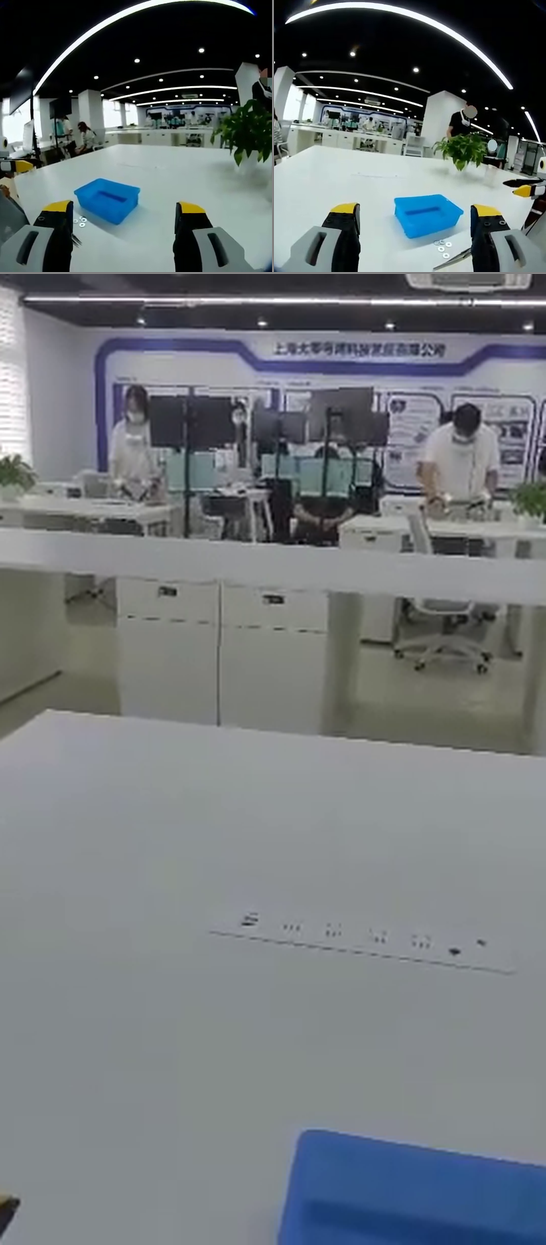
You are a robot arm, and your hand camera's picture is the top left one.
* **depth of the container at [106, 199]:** 0.336 m.
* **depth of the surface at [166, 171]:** 0.542 m.
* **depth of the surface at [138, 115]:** 5.410 m.
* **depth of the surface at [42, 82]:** 2.240 m.
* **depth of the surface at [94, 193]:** 0.357 m.
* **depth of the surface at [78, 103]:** 4.417 m.
